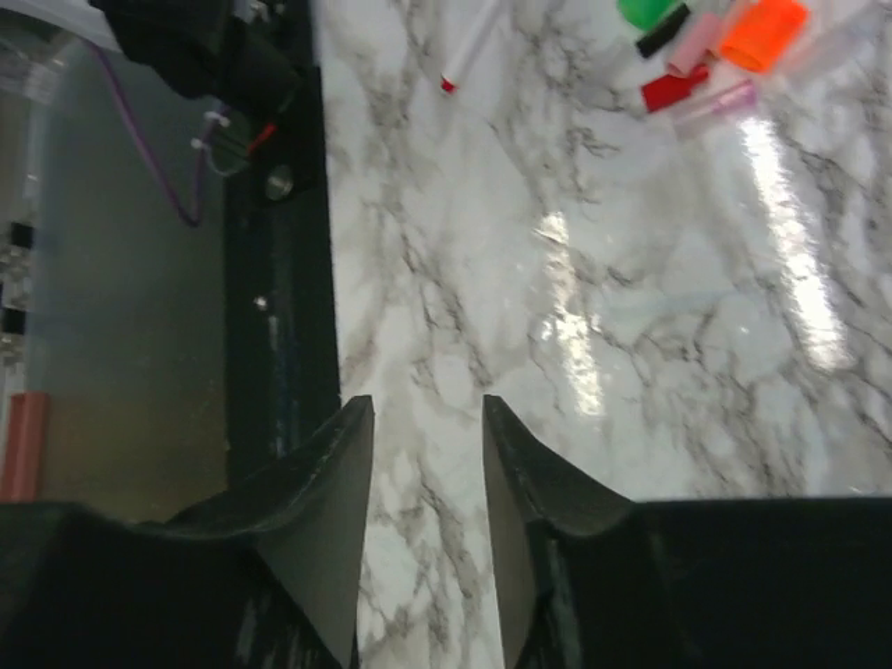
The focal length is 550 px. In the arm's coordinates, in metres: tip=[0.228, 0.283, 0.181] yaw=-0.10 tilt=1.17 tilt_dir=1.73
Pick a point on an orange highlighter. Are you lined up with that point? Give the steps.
Orange highlighter: pixel (770, 27)
Spot straight below the gripper: (599, 433)
Gap right in the picture: about 0.103 m
Gap up in the picture: about 0.192 m
Picture right, in the arm's axes = (cos(yaw), sin(yaw)) = (cos(-0.10), sin(-0.10)) = (0.995, -0.100)
Picture up, in the arm's axes = (-sin(yaw), cos(yaw)) = (0.100, 0.995)
Move = gap right * picture right + gap up * picture up = 0.103 * (0.995, -0.100) + 0.192 * (0.100, 0.995) = (0.122, 0.181) m
Target = tip + move = (0.228, 0.283) + (0.122, 0.181) = (0.350, 0.464) m
Length of the move = sqrt(0.122^2 + 0.181^2) = 0.218 m
Lined up (within 0.02 m)? 0.218 >= 0.02, so no
